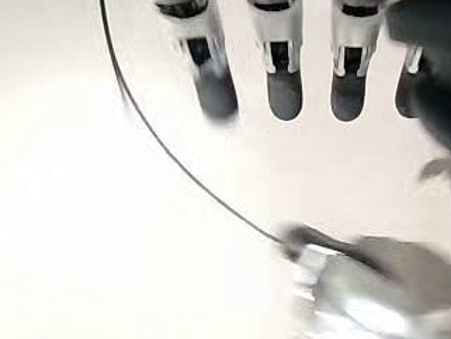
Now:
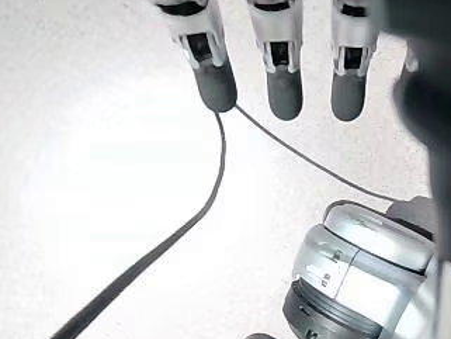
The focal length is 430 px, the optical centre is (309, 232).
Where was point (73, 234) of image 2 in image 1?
[14, 261]
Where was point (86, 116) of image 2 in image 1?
[28, 140]
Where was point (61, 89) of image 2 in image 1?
[0, 112]
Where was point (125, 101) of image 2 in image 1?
[71, 126]
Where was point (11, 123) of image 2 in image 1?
out of view
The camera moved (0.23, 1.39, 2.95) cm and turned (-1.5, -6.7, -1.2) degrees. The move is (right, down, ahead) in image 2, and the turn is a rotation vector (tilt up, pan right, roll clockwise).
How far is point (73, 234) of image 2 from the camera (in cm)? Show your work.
In image 1: (14, 261)
Lens distortion: too large to triangulate
Depth ~ 68.5 cm
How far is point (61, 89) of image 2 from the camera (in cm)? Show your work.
In image 1: (0, 112)
Lens distortion: too large to triangulate
Depth ~ 67.4 cm
